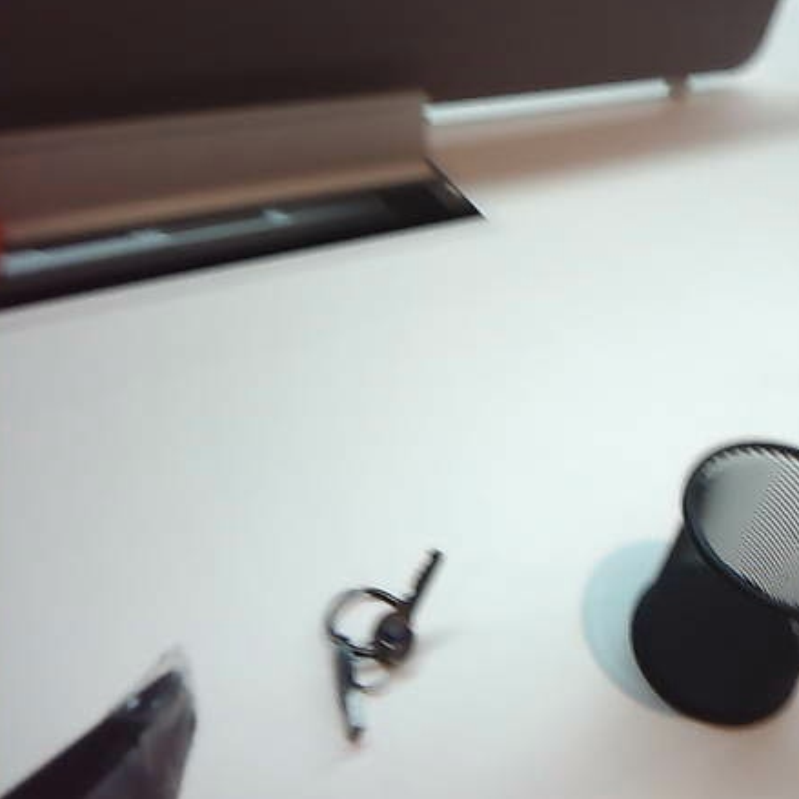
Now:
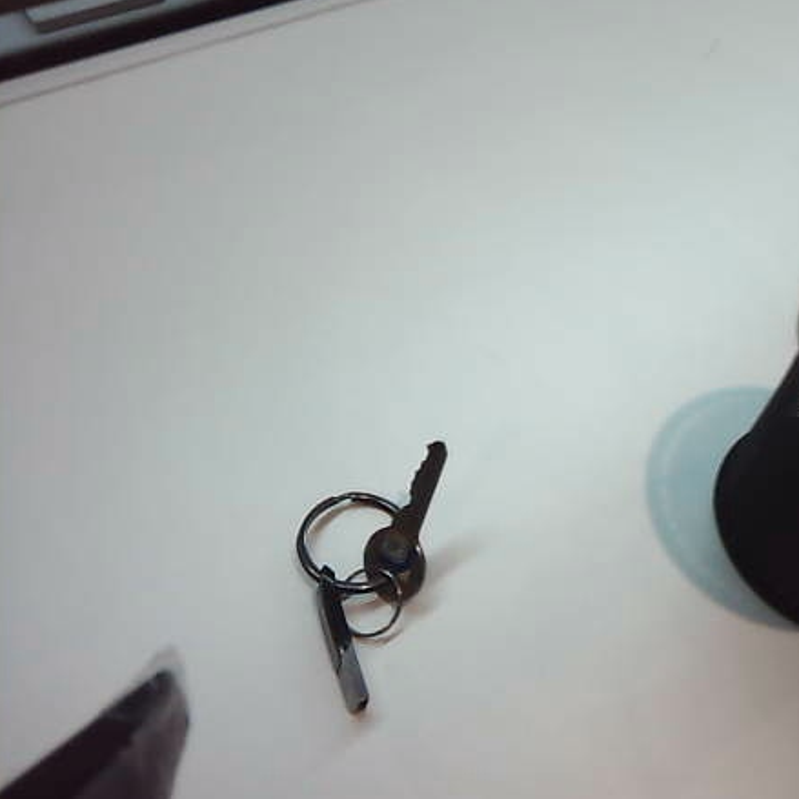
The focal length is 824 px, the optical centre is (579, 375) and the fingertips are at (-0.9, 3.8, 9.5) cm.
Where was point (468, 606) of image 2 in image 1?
[441, 678]
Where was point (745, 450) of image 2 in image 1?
[651, 585]
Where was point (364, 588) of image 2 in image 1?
[368, 653]
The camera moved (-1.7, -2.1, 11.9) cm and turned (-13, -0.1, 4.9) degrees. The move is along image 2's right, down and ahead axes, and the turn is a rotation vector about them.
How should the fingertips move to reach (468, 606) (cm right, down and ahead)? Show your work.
In image 1: (441, 678)
Lens distortion: small
Corrected for the turn = (441, 678) rotated by (13, 0.1, -4.9) degrees = (467, 489)
Shift in y = 489 − 606 = -117 px
Pixels from centre = 489 − 375 = 114 px
Depth = (focal length × move down − pixels from centre × move ahead) / shift = (824 × (-2.1) − 114 × 11.9) / (-117) = (-1730.4 − 1356.6) / (-117) = -3087 / (-117) = 26.4 cm
Right of the camera = (x − centre x) × depth / focal length = (468 − 579) × 26.4 / 824 = -3.6 cm
Down from the camera = (y − centre y) × depth / focal length = (606 − 375) × 26.4 / 824 = 7.4 cm
Offset = (right, down, depth) − fingertips = (-3.6, 7.4, 26.4) − (-0.9, 3.8, 9.5) = (-2.7, 3.6, 16.9) cm
Would closing now pinch that exact spot? no
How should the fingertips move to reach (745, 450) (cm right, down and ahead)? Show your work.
In image 1: (651, 585)
Lens distortion: small
Corrected for the turn = (651, 585) rotated by (13, 0.1, -4.9) degrees = (660, 387)
Shift in x = 660 − 745 = -85 px
Pixels from centre = 660 − 579 = 81 px
Depth = (focal length × move right − pixels from centre × move ahead) / shift = (824 × (-1.7) − 81 × 11.9) / (-85) = (-1400.8 − 963.9) / (-85) = -2364.7 / (-85) = 27.8 cm
Right of the camera = (x − centre x) × depth / focal length = (745 − 579) × 27.8 / 824 = 5.6 cm
Down from the camera = (y − centre y) × depth / focal length = (450 − 375) × 27.8 / 824 = 2.5 cm
Offset = (right, down, depth) − fingertips = (5.6, 2.5, 27.8) − (-0.9, 3.8, 9.5) = (6.5, -1.3, 18.3) cm
Would closing now pinch that exact spot? no
